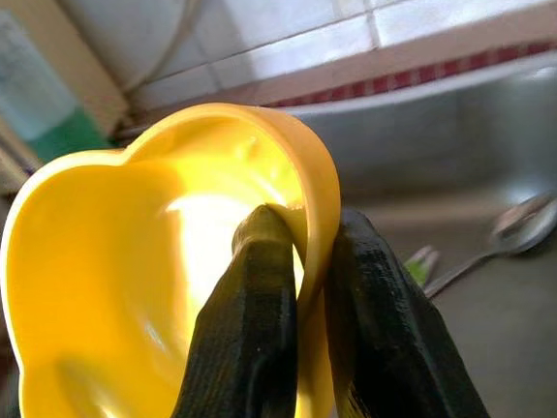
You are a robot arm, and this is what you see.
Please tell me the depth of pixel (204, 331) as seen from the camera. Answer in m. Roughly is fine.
0.06 m.

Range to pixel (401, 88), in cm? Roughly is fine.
31 cm.

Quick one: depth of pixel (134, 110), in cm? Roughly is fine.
49 cm.

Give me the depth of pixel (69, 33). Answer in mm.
414 mm.

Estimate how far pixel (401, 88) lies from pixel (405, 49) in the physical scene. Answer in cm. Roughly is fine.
7 cm.

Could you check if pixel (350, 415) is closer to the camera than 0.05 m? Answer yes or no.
No.

